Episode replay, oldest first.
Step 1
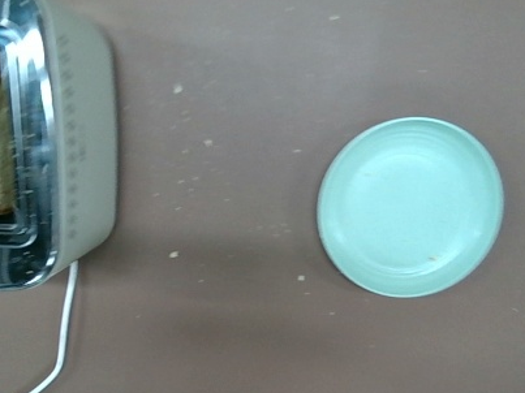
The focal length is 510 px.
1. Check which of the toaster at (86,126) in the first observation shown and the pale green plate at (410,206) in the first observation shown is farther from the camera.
the pale green plate
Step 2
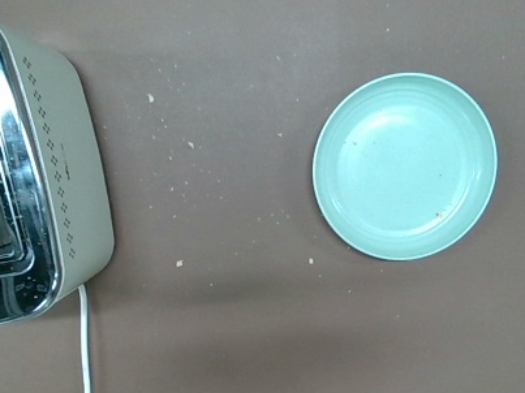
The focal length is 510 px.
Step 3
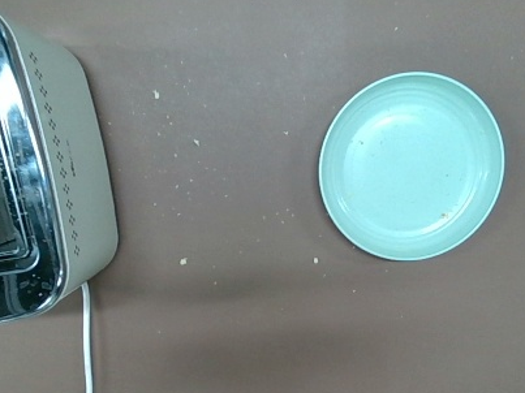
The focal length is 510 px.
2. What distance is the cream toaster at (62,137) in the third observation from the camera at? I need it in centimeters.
42.2 centimeters
